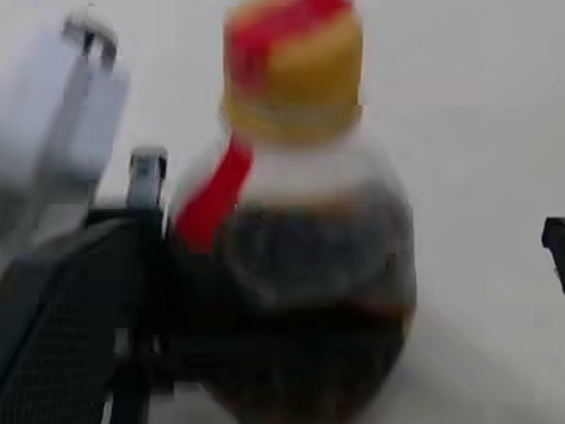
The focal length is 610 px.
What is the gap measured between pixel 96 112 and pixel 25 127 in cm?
1.7

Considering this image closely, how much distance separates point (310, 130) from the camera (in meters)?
0.123

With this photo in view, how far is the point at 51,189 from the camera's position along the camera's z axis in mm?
125

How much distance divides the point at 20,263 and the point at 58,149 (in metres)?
0.049

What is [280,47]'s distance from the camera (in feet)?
0.364

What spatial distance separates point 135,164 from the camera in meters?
0.202

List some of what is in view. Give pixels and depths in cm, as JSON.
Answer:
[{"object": "yellow-orange cap", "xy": [293, 56], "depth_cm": 11.1}]

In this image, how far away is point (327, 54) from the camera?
0.367 ft

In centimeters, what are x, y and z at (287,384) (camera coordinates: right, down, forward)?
(0.1, 4.9, 17.9)

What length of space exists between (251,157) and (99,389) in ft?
0.199

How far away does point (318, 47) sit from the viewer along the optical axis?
0.111m

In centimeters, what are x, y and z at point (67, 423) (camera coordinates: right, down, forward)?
(-2.6, 2.5, 7.5)

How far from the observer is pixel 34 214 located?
0.421ft

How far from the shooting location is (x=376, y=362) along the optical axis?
0.613 feet
